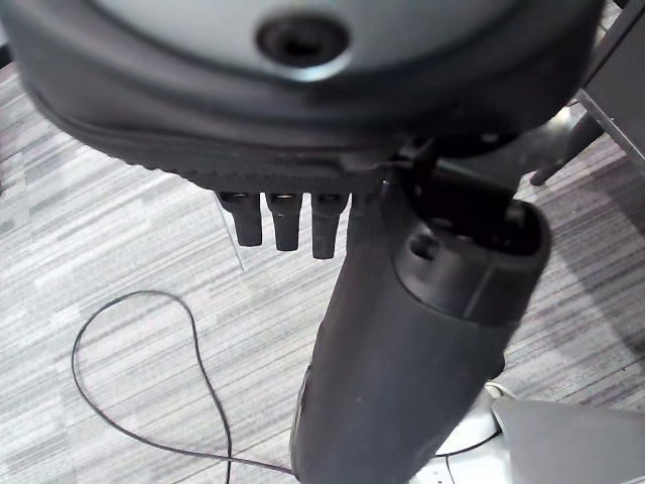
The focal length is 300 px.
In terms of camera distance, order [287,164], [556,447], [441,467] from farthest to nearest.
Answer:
[441,467] → [556,447] → [287,164]

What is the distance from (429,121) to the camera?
5.1cm

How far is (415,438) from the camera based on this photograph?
0.096m

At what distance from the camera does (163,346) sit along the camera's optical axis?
0.664 metres

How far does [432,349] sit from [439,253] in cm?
2.7

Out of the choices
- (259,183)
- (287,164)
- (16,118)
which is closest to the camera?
(287,164)

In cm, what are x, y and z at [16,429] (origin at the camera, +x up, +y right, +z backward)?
(-40.5, -70.5, -68.1)

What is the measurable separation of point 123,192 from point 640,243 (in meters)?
1.143

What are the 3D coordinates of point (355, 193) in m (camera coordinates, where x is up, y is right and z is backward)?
(0.017, 0.009, -0.086)

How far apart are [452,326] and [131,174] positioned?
940 millimetres

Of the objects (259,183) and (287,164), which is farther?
(259,183)

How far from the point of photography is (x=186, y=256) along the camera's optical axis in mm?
711

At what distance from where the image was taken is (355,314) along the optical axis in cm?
9.1

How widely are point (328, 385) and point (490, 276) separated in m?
0.073

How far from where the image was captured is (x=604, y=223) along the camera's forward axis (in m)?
0.568

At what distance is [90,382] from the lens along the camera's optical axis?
675mm

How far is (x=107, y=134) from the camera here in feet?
0.188

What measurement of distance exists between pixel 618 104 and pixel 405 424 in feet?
1.541

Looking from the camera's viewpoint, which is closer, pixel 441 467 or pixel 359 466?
pixel 359 466

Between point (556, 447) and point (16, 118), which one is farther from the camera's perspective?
point (16, 118)

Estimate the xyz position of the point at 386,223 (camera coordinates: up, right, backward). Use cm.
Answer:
(0.7, 1.6, -7.5)

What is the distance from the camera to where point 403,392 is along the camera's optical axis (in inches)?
3.40

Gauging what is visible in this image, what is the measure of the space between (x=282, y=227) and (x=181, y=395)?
0.638 m
